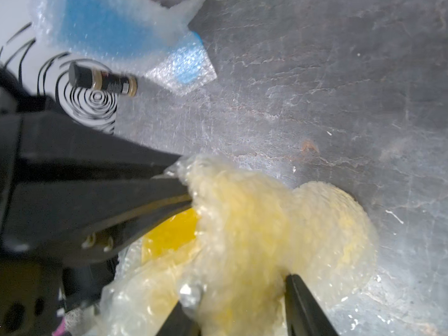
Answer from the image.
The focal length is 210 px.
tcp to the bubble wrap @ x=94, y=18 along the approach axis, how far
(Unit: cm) Around 18.1 cm to go.
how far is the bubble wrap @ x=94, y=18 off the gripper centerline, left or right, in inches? From here, 6.0 in left.
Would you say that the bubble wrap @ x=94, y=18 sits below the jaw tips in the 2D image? No.
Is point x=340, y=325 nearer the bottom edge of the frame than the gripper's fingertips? Yes.
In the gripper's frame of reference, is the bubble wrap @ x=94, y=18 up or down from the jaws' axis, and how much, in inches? It's 4.6 in up in the gripper's frame.
